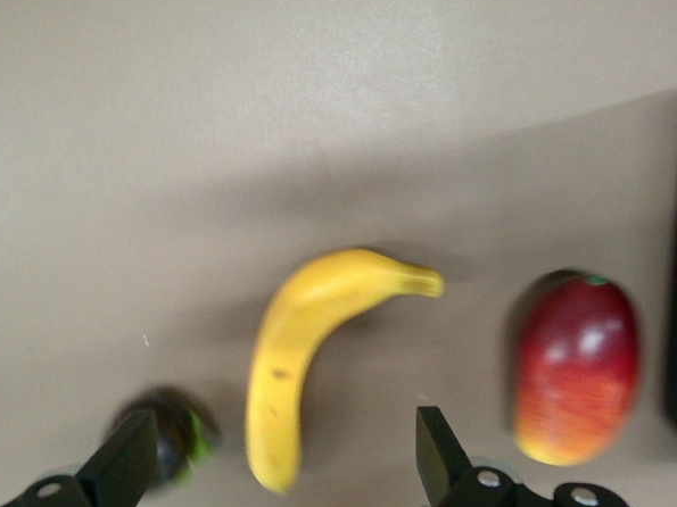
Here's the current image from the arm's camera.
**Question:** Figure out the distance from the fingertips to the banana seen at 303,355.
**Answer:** 9.7 cm

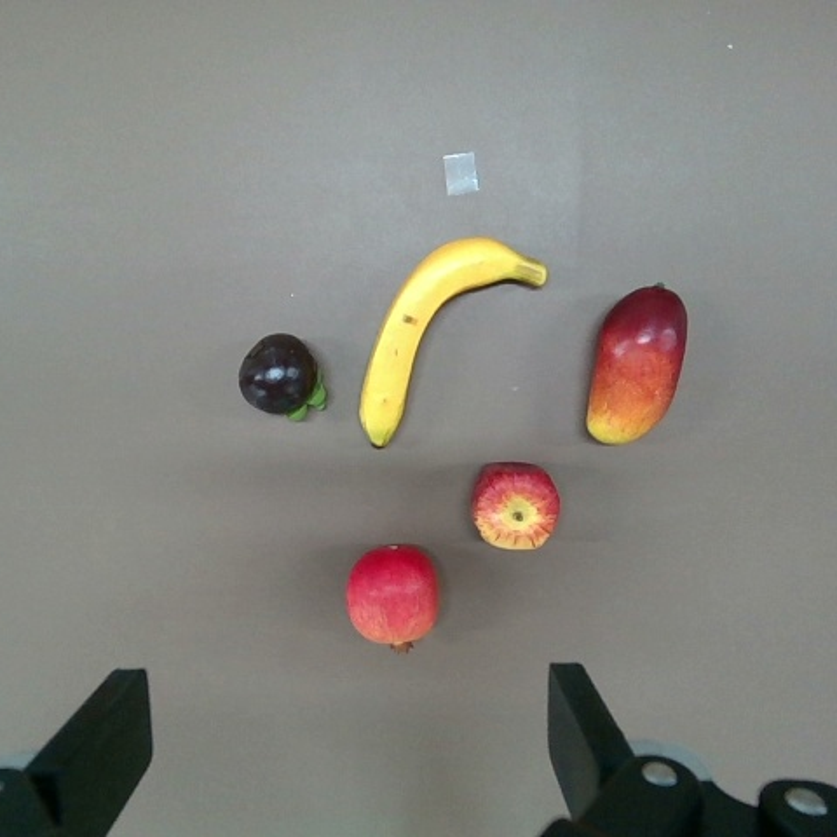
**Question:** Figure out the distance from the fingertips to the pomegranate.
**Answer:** 36.5 cm

